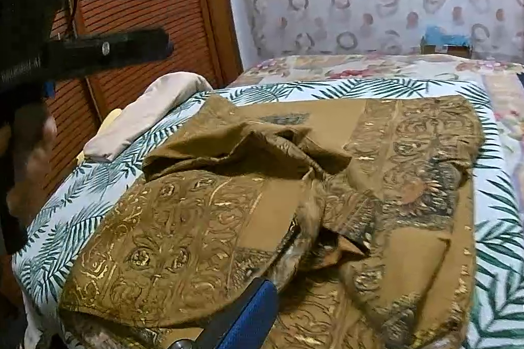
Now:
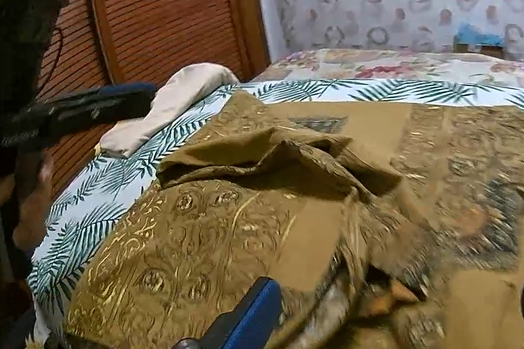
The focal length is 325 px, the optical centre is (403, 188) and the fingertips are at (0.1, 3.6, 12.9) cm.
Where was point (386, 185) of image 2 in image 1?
[339, 166]
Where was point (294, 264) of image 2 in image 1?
[260, 230]
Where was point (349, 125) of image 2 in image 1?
[311, 119]
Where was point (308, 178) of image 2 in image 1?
[273, 164]
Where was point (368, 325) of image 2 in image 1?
[320, 277]
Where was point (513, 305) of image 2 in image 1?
[446, 258]
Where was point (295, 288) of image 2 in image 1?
[260, 249]
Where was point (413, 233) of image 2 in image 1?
[359, 200]
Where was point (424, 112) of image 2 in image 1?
[377, 106]
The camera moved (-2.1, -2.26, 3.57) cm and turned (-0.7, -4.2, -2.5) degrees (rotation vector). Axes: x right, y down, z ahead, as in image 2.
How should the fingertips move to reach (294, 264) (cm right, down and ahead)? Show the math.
Match in image 1: (260, 230)
Lens distortion: large, but it has little effect on this depth
Corrected for the turn = (260, 230) rotated by (0.7, 4.2, 2.5) degrees = (286, 219)
Parallax in y = 219 - 264 = -45 px
Pixels from centre = 219 - 188 = 31 px
Depth = (focal length * move down - pixels from centre * move ahead) / parallax = (325 * (-2.26) - 31 * 3.57) / (-45) = (-734.5 - 110.67) / (-45) = -845.17 / (-45) = 18.8 cm
Right of the camera ≈ -6.7 cm
Down from the camera ≈ 4.7 cm
From the fingertips = (right, down, depth) - fingertips = (-6.7, 4.7, 18.8) - (0.1, 3.6, 12.9) = (-6.8, 1.1, 5.9) cm
If I closed now, would that point be between the fingertips? no
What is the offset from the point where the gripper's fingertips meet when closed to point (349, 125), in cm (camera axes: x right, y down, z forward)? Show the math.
Match in image 1: (311, 119)
Lens distortion: too large to triangulate
Estimated depth ≈ 33.0 cm
Right of the camera ≈ -5.5 cm
Down from the camera ≈ -6.6 cm
From the fingertips = (right, down, depth) - fingertips = (-5.5, -6.6, 33.0) - (0.1, 3.6, 12.9) = (-5.6, -10.2, 20.1) cm
If I closed now, would that point be between the fingertips? no
